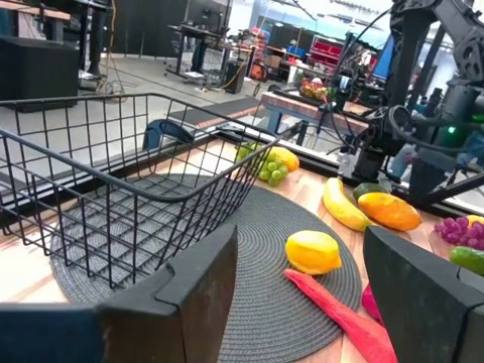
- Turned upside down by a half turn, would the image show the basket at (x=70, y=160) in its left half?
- No
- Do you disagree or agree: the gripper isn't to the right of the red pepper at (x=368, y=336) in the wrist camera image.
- Agree
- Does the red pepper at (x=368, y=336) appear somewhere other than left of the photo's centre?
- Yes
